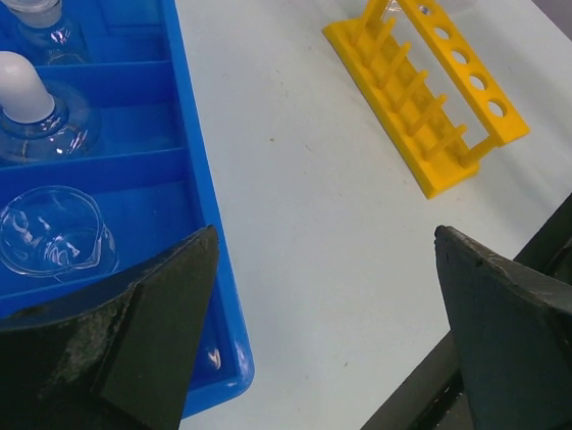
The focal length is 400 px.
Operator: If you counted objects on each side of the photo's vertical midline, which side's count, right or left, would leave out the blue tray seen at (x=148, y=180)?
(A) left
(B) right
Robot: B
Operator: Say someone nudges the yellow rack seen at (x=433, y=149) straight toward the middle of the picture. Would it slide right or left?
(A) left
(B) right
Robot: A
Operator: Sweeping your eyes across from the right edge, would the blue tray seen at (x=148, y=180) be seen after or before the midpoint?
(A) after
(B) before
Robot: A
